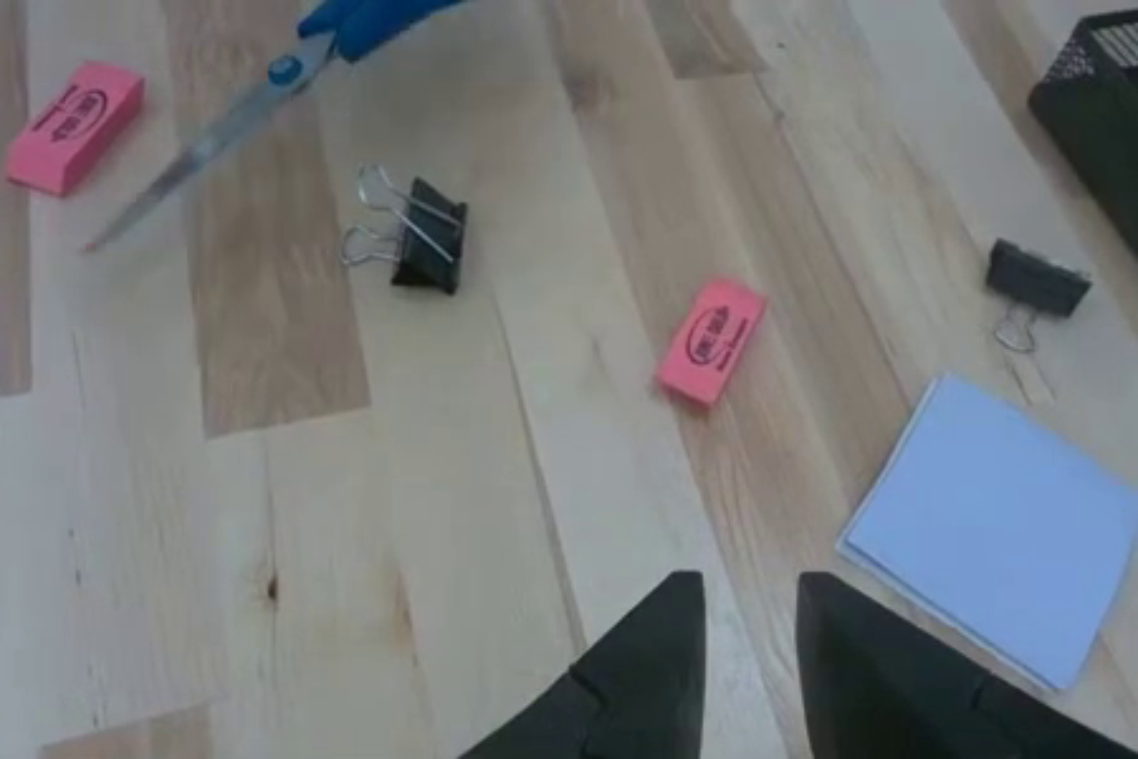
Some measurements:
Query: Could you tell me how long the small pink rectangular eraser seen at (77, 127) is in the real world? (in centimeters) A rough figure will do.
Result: 5
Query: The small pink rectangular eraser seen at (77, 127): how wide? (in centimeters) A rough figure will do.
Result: 2
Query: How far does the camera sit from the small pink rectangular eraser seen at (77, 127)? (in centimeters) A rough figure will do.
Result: 26
